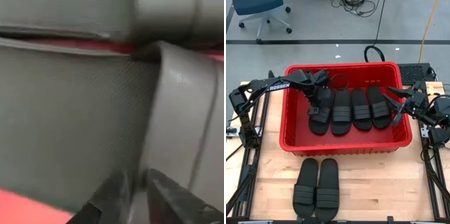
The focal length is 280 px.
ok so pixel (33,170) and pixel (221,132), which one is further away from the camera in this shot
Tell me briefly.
It's pixel (33,170).
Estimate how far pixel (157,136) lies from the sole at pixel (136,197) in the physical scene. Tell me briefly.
Close to 27 mm.
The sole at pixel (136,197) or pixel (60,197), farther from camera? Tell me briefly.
Probably pixel (60,197).
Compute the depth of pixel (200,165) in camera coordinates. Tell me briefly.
119 mm from the camera.
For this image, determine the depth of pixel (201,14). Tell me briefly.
That's 124 mm.
